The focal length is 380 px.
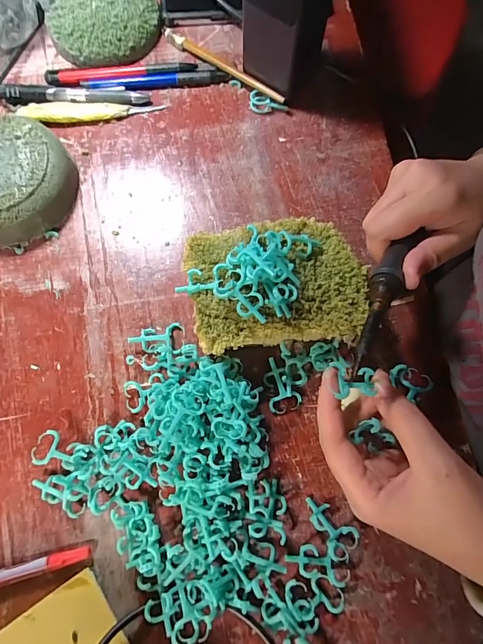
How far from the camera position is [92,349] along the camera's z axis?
0.30 metres

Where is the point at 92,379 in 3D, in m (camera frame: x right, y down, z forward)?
(-0.117, 0.045, 0.296)

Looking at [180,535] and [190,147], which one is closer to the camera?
[180,535]

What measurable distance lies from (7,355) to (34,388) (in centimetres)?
3.6

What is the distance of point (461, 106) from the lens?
4.296ft

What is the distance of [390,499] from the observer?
219mm

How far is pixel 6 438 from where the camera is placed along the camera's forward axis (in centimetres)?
28.5

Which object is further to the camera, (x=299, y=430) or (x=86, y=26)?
(x=86, y=26)

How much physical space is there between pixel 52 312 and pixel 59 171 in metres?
0.12

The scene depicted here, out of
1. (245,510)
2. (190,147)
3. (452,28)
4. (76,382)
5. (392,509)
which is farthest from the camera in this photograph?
(452,28)

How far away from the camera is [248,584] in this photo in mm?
245

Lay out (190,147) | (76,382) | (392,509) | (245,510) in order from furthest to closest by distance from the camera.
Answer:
(190,147) > (76,382) > (245,510) > (392,509)

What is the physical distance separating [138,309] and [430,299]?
9.36 inches

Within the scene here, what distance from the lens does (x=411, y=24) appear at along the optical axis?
2.505ft

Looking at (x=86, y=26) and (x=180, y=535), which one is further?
(x=86, y=26)

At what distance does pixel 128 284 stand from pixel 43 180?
0.345ft

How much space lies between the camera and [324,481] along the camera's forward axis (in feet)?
0.91

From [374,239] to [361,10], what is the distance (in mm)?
635

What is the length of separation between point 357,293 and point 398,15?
29.36 inches

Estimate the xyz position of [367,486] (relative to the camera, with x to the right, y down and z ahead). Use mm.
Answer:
(75, 99, 226)

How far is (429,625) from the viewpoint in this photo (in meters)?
0.26

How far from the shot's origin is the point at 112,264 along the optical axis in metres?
0.32

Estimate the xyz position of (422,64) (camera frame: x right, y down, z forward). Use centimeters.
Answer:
(41.5, -59.3, 86.7)
